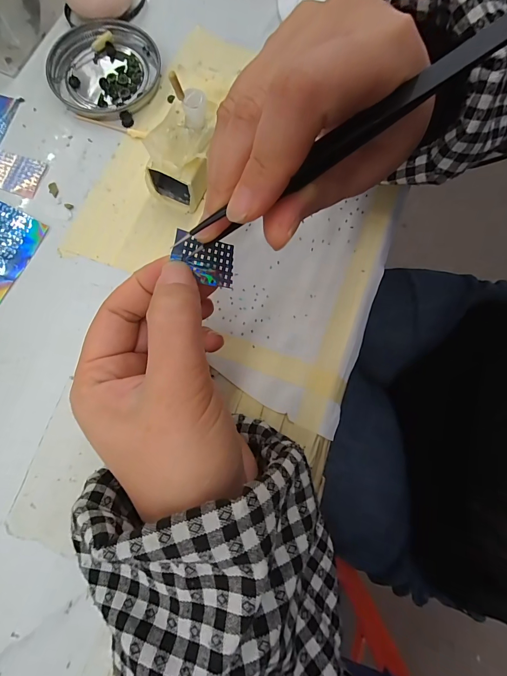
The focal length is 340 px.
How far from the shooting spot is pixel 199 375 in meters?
0.121

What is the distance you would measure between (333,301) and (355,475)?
0.172 m

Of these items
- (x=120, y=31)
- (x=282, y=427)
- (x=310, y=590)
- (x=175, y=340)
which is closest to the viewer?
(x=175, y=340)

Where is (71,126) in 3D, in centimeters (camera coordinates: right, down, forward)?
(-13.0, -15.1, 22.4)

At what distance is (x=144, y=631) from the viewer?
119 mm

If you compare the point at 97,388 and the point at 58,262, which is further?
the point at 58,262

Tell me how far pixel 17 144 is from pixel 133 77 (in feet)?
0.317

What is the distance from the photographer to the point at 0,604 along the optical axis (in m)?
0.177

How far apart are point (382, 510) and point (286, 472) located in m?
0.246

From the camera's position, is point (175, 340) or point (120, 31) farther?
point (120, 31)

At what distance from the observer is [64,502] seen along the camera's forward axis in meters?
0.186

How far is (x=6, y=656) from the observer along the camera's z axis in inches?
6.87

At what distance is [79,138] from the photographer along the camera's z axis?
223 mm

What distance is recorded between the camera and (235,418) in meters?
0.187

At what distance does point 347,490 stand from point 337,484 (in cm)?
1.3

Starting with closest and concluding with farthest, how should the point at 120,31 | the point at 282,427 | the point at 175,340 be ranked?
the point at 175,340
the point at 282,427
the point at 120,31

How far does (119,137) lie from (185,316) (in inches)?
7.24

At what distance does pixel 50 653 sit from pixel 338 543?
0.805ft

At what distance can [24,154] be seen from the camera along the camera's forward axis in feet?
0.715

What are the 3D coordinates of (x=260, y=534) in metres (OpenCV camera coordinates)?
(0.001, 0.063, 0.113)

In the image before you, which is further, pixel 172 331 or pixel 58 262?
pixel 58 262

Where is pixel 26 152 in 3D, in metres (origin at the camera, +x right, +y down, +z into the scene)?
(-0.159, -0.130, 0.218)

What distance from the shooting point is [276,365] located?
210 mm
